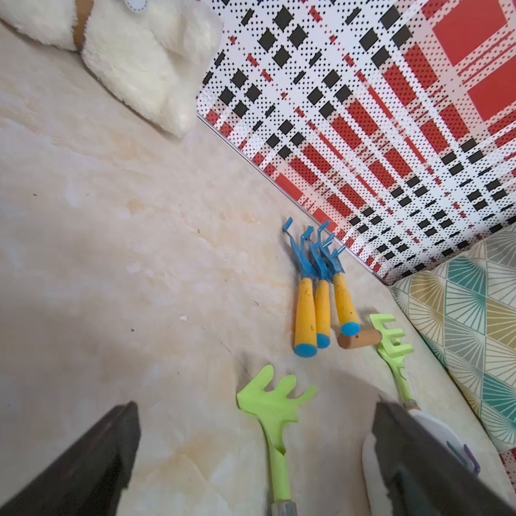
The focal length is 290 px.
How far ahead, along the approach direction, is the yellow handle at (x=306, y=312) from the gripper fingers? 22.1cm
left or right for the yellow handle at (x=306, y=312) right
